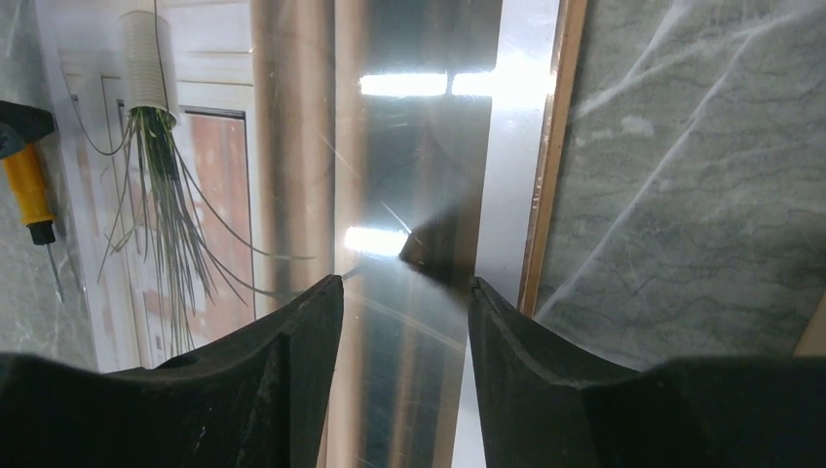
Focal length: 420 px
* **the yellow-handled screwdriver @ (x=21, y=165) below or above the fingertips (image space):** above
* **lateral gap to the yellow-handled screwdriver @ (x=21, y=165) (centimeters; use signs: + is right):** -27
